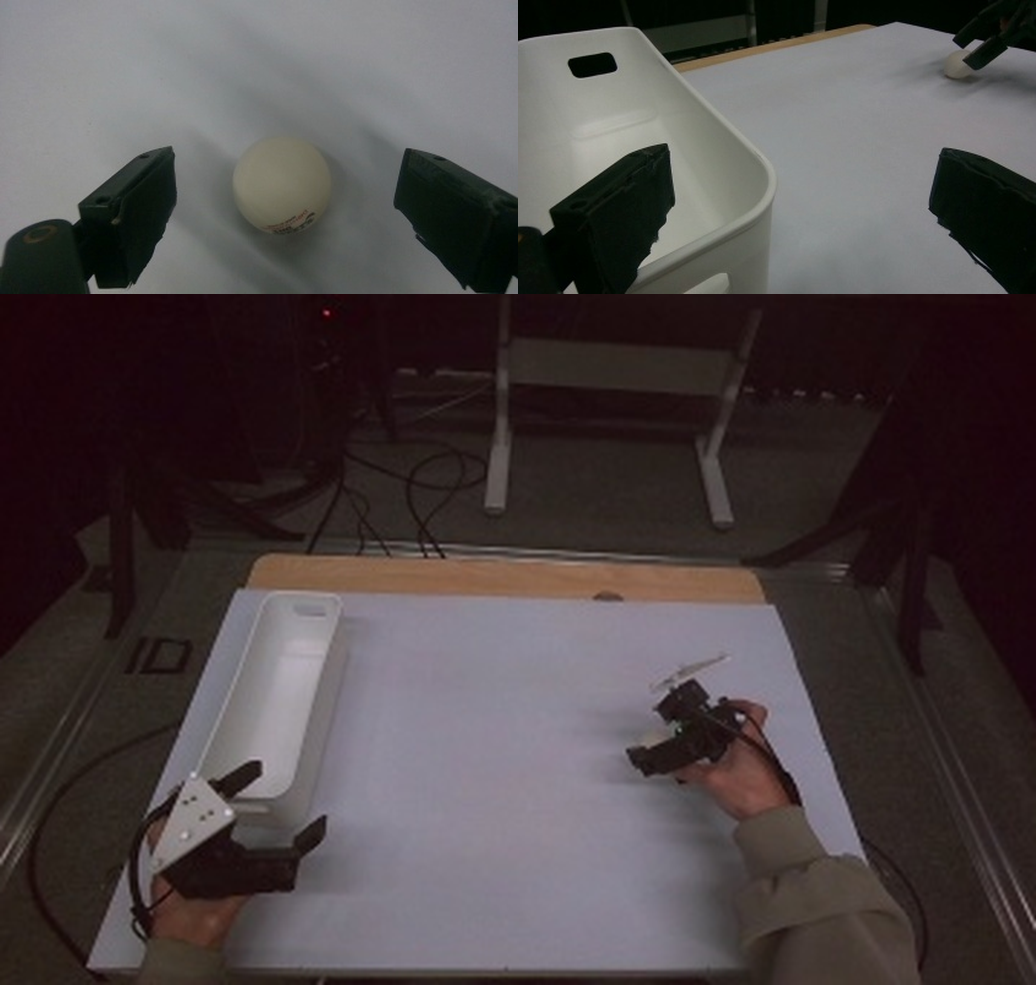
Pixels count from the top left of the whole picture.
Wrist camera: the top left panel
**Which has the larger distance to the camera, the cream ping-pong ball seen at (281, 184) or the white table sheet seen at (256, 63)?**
The white table sheet.

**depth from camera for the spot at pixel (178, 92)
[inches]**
About 5.5 inches.

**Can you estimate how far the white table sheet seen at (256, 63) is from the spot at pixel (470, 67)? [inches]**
About 4.7 inches.

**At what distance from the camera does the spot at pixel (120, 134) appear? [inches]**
About 5.2 inches.

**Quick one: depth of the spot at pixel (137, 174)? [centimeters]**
About 7.1 centimeters.

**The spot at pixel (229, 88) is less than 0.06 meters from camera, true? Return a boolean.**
False

